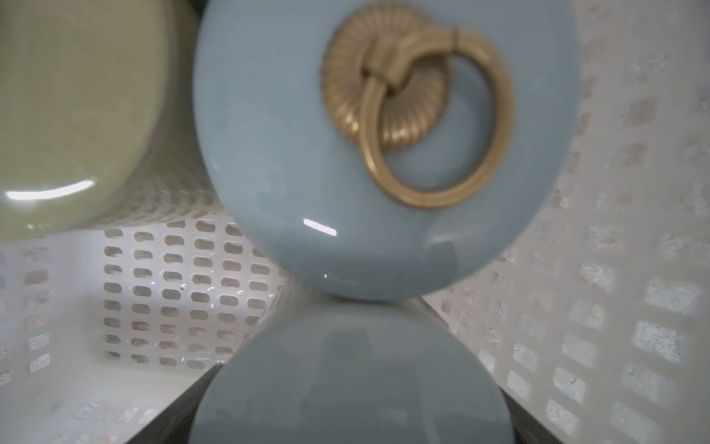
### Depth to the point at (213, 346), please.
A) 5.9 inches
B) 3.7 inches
A) 5.9 inches

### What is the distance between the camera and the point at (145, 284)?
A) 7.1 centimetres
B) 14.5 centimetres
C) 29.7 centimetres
B) 14.5 centimetres

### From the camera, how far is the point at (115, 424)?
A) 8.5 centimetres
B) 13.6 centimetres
B) 13.6 centimetres

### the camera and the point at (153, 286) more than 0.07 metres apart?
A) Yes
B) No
A) Yes

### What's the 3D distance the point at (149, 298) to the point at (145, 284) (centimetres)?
0.8 centimetres.

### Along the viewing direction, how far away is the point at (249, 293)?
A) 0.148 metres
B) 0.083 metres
A) 0.148 metres

